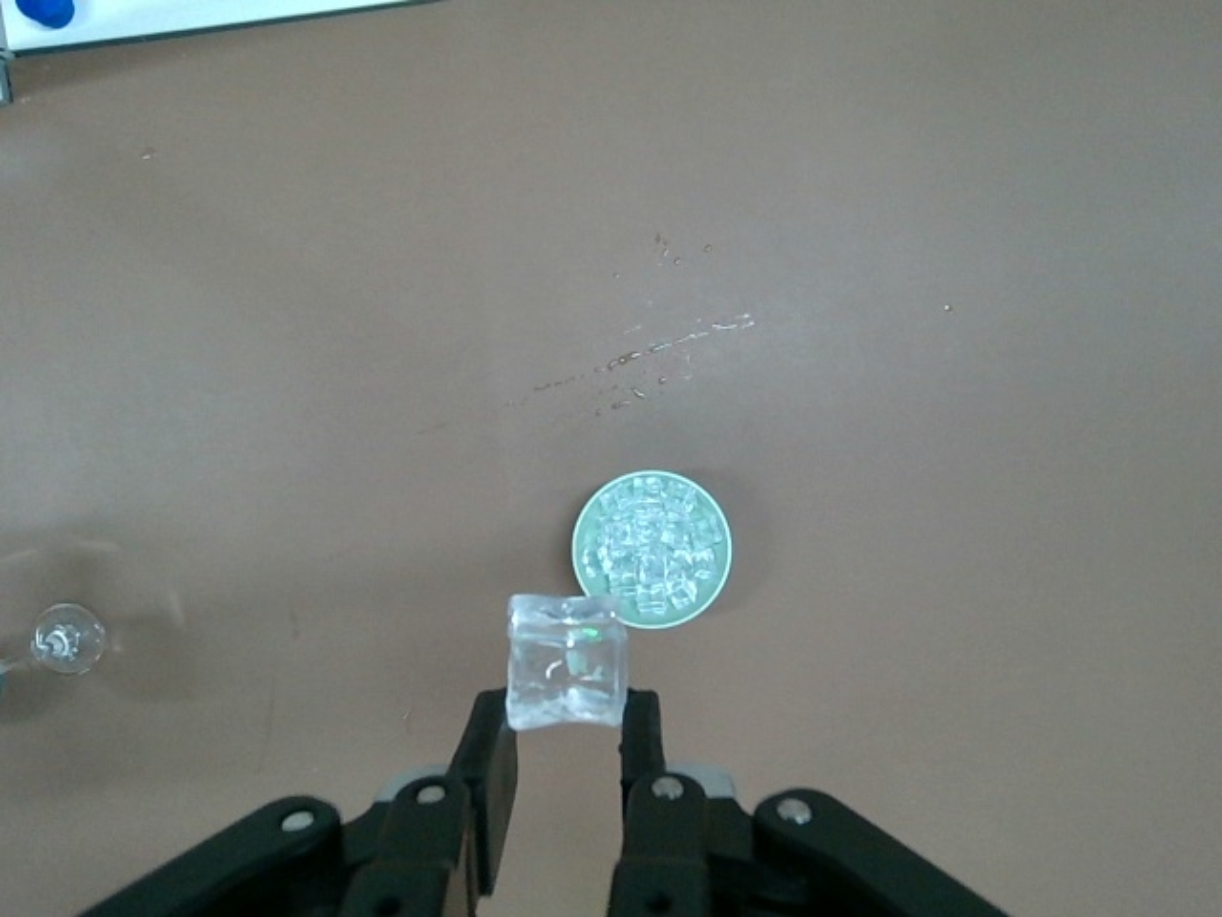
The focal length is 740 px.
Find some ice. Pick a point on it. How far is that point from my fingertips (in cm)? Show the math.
Where the fingertips would meet: at (566, 730), depth ≈ 16.4 cm
Ice: at (566, 640), depth ≈ 17.6 cm
Ahead = object depth − fingertip depth = 17.6 − 16.4 = 1.2 cm
Right of the fingertips ≈ -0.1 cm
Down from the fingertips ≈ -1.7 cm
Distance = √(ahead² + right² + down²) = √(1.2² + (-0.1)² + (-1.7)²) = 2.1 cm
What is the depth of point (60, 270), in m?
0.67
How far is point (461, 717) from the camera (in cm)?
68.7
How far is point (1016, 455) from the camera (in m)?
0.66
